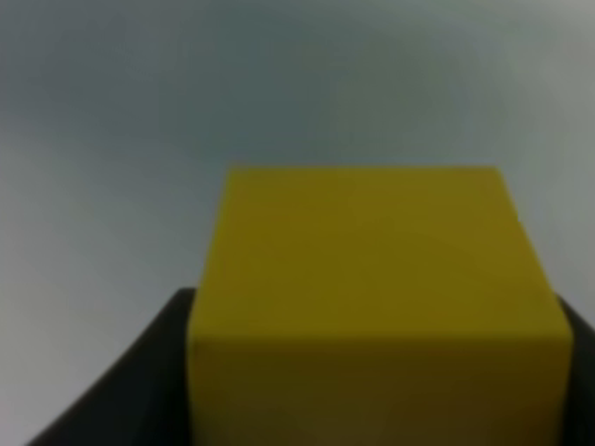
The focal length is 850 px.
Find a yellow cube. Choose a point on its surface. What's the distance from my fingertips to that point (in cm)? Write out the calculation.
Where the fingertips would meet: pixel (369, 322), depth ~ 12.4 cm
Yellow cube: pixel (376, 306), depth ~ 9.3 cm
Ahead = object depth - fingertip depth = 9.3 - 12.4 = -3.1 cm
Right of the fingertips ~ 0.0 cm
Down from the fingertips ~ -0.9 cm
Total distance = sqrt(ahead**2 + right**2 + down**2) = sqrt((-3.1)**2 + 0.0**2 + (-0.9)**2) = 3.2 cm
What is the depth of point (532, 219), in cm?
20.2
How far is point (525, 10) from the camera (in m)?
0.187
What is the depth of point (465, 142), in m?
0.196
